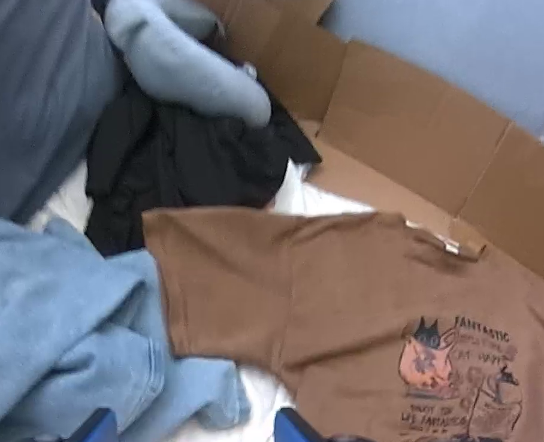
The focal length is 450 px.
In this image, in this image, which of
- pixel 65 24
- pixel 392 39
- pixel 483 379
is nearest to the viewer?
pixel 65 24

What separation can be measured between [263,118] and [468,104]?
0.331m

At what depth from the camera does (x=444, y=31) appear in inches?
24.43

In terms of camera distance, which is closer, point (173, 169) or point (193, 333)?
point (193, 333)

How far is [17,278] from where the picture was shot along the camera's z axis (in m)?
0.347

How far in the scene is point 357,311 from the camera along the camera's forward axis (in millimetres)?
526

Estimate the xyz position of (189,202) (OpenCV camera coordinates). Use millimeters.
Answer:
(-97, -22, 517)

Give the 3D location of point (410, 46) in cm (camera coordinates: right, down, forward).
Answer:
(22.9, -28.7, 65.8)

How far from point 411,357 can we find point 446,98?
0.408 meters

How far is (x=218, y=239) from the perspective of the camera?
0.510 meters

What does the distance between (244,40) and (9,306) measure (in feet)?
1.877

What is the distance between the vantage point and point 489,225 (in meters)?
0.727

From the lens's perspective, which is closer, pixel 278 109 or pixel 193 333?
pixel 193 333

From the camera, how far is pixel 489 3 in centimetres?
56.3

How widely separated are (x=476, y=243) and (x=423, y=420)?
371 mm

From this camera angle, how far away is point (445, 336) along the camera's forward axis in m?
0.537

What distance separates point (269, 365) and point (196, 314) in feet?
0.308

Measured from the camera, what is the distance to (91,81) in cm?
48.8

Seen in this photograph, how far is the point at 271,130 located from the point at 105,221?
0.789 feet

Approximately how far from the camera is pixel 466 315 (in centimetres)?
56.5

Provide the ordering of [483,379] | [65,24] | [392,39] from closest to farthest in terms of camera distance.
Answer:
[65,24] → [483,379] → [392,39]

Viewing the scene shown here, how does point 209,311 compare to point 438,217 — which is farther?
point 438,217

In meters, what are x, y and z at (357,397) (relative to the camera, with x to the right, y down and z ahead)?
(0.100, 0.188, 0.454)
